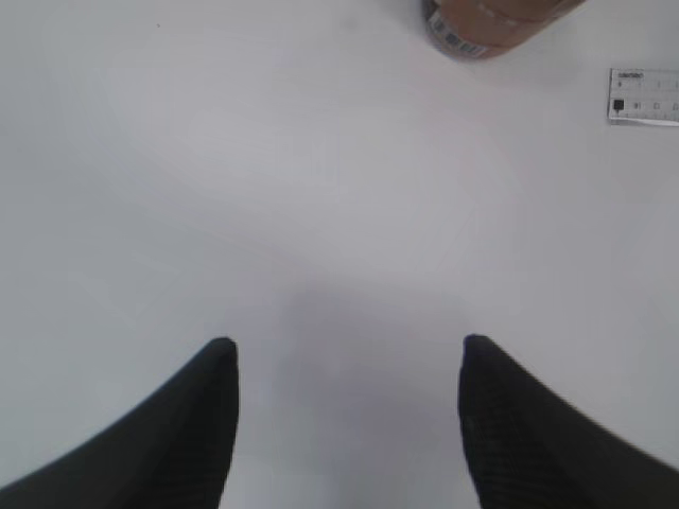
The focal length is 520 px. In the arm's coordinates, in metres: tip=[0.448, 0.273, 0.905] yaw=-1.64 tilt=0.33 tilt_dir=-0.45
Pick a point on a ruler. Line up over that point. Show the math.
Ruler: pixel (644, 95)
Going straight down, the gripper lands at: (310, 281)
Gap right in the picture: about 0.174 m
Gap up in the picture: about 0.096 m
Picture right, in the arm's axes = (cos(yaw), sin(yaw)) = (cos(-1.64), sin(-1.64)) = (-0.069, -0.998)
Picture up, in the arm's axes = (-sin(yaw), cos(yaw)) = (0.998, -0.069)
Move = gap right * picture right + gap up * picture up = 0.174 * (-0.069, -0.998) + 0.096 * (0.998, -0.069) = (0.084, -0.180) m
Target = tip + move = (0.448, 0.273) + (0.084, -0.180) = (0.532, 0.093) m
Length of the move = sqrt(0.084^2 + (-0.180)^2) = 0.199 m
Lined up before the move (within 0.02 m)? 0.199 >= 0.02, so no
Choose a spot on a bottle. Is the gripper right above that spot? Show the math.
Bottle: pixel (470, 29)
Going straight down, the gripper lands at: (310, 281)
Gap right in the picture: about 0.064 m
Gap up in the picture: about 0.113 m
Picture right, in the arm's axes = (cos(yaw), sin(yaw)) = (cos(-1.64), sin(-1.64)) = (-0.069, -0.998)
Picture up, in the arm's axes = (-sin(yaw), cos(yaw)) = (0.998, -0.069)
Move = gap right * picture right + gap up * picture up = 0.064 * (-0.069, -0.998) + 0.113 * (0.998, -0.069) = (0.108, -0.072) m
Target = tip + move = (0.448, 0.273) + (0.108, -0.072) = (0.556, 0.201) m
Length of the move = sqrt(0.108^2 + (-0.072)^2) = 0.130 m
Lined up (within 0.02 m)? 0.130 >= 0.02, so no
